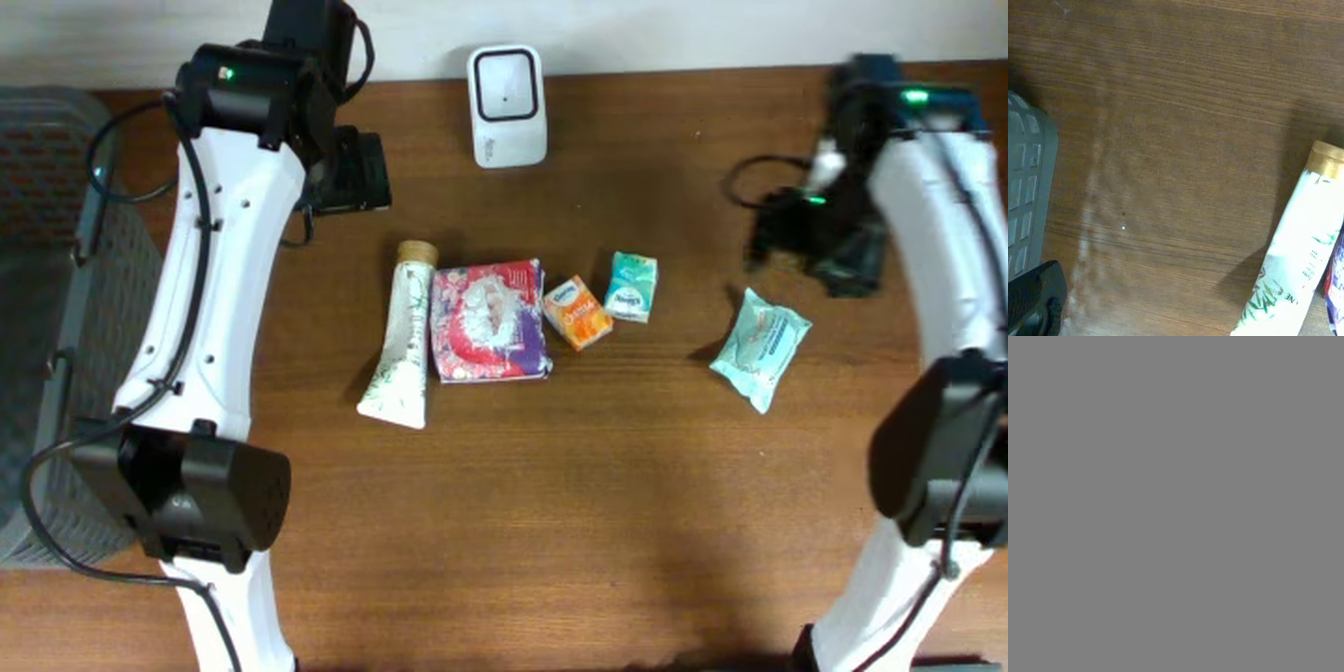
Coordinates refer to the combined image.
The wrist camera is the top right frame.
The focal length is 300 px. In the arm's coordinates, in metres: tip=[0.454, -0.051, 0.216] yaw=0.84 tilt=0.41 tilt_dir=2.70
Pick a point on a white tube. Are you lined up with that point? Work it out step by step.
White tube: pixel (1295, 246)
Where the gripper would land: (1242, 188)
Error right in the image ~ 0.052 m
Error up in the image ~ -0.049 m
Image right, in the arm's axes = (cos(yaw), sin(yaw)) = (cos(0.84), sin(0.84)) = (0.667, 0.745)
Image up, in the arm's axes = (-sin(yaw), cos(yaw)) = (-0.745, 0.667)
Move = error right * image right + error up * image up = 0.052 * (0.667, 0.745) + (-0.049) * (-0.745, 0.667) = (0.071, 0.006) m
New position = tip + move = (0.454, -0.051) + (0.071, 0.006) = (0.525, -0.045) m
Distance to move = sqrt(0.071**2 + 0.006**2) = 0.071 m
Lined up (within 0.02 m)? 0.071 >= 0.02, so no
